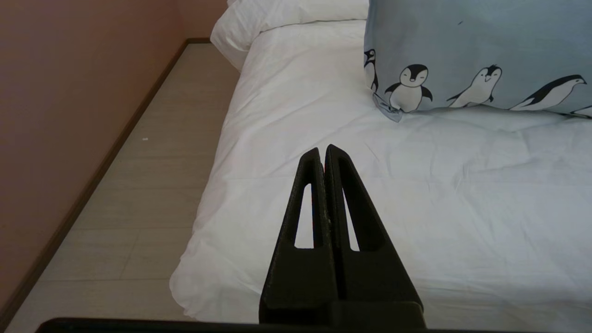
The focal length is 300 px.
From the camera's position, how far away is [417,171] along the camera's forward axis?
1.561 feet

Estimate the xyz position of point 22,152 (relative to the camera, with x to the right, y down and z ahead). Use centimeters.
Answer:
(-89.2, -5.6, 97.0)

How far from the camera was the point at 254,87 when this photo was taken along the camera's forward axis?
27.55 inches

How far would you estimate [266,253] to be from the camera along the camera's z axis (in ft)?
1.31

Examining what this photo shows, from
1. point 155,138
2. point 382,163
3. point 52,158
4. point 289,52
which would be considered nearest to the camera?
point 382,163

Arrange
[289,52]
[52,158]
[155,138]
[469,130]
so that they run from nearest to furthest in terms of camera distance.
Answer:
1. [469,130]
2. [289,52]
3. [52,158]
4. [155,138]

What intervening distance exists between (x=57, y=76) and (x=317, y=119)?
1113 mm

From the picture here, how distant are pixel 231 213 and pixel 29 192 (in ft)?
3.17

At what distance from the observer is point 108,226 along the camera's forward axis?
113.4 cm

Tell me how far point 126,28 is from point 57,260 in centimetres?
120.4

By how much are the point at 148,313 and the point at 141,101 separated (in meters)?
1.23

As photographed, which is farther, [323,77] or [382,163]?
[323,77]

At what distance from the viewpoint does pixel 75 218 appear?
1.16 meters

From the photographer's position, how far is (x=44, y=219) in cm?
103.8

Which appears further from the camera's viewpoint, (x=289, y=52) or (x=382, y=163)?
(x=289, y=52)

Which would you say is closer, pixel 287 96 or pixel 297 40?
pixel 287 96

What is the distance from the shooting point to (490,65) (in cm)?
47.9

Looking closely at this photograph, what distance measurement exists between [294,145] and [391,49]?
23.5 cm

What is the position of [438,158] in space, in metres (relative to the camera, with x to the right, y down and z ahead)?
(0.236, -0.019, 0.497)

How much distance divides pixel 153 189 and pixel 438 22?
3.911 feet

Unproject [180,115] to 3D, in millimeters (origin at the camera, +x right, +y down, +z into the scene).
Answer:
(-641, -299, 1665)

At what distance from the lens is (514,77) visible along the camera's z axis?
0.49 m

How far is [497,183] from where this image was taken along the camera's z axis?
454 mm
